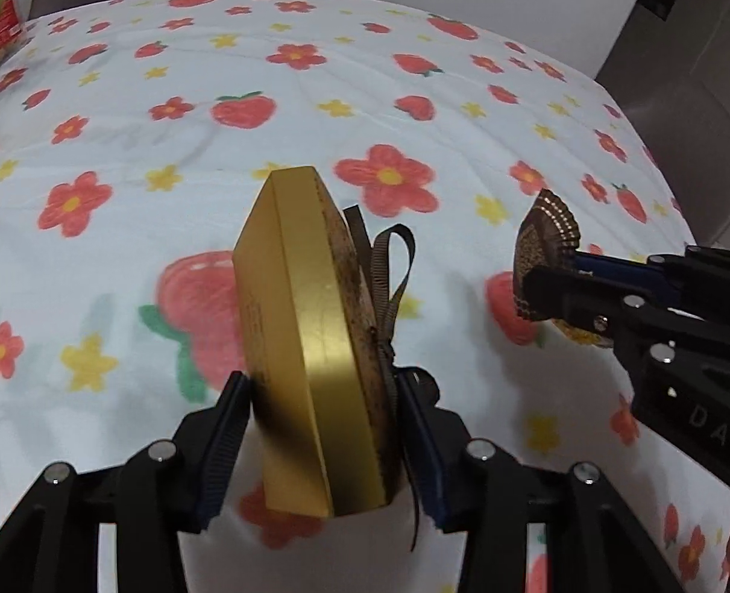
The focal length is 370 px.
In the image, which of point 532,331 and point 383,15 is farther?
point 383,15

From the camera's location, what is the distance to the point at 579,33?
78.4cm

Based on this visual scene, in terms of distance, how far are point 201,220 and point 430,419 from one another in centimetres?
16.5

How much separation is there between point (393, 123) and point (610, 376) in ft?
0.787

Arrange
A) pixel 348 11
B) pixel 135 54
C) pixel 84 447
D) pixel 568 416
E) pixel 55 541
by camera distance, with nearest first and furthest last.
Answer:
1. pixel 55 541
2. pixel 84 447
3. pixel 568 416
4. pixel 135 54
5. pixel 348 11

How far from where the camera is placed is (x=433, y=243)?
21.5 centimetres

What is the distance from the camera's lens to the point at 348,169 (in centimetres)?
23.0

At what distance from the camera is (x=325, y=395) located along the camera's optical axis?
0.255ft

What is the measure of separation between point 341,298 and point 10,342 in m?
0.192

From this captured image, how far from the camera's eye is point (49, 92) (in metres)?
0.225

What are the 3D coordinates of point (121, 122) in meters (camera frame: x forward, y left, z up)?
(0.217, 0.185, 0.137)

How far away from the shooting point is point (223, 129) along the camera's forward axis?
22.8 centimetres

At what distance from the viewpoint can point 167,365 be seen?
0.496ft

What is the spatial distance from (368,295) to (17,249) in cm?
22.1

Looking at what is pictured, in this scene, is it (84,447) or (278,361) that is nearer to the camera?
(278,361)

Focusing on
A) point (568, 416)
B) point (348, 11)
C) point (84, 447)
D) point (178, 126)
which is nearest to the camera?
point (84, 447)

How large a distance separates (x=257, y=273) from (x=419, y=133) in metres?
0.209

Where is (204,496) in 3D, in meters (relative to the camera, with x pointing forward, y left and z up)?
(0.064, 0.033, -0.043)

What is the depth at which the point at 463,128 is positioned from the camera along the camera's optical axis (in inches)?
11.08

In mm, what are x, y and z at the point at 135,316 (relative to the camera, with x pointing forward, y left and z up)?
(157, 113, -10)

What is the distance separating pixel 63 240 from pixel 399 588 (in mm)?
259

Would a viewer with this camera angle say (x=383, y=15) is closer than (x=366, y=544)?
No

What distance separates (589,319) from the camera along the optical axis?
0.107 metres
